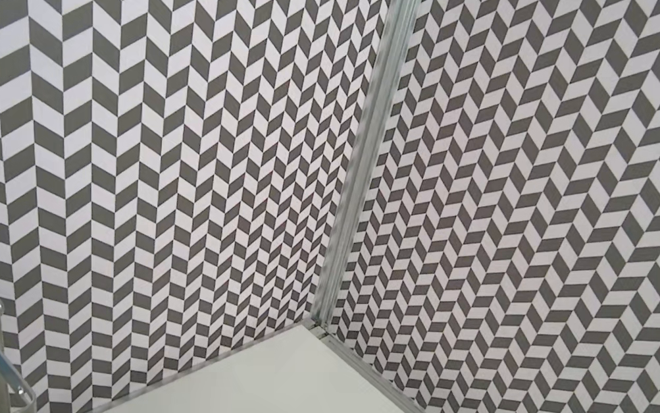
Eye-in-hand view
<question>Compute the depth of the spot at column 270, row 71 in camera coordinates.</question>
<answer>56.5 cm</answer>
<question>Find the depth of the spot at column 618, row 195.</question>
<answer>55.7 cm</answer>
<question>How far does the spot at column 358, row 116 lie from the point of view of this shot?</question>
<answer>73.6 cm</answer>
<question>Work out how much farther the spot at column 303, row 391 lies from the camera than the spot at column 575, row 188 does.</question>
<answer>11.4 cm</answer>
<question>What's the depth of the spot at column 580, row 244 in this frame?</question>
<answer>59.0 cm</answer>
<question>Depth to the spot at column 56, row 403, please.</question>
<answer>52.0 cm</answer>
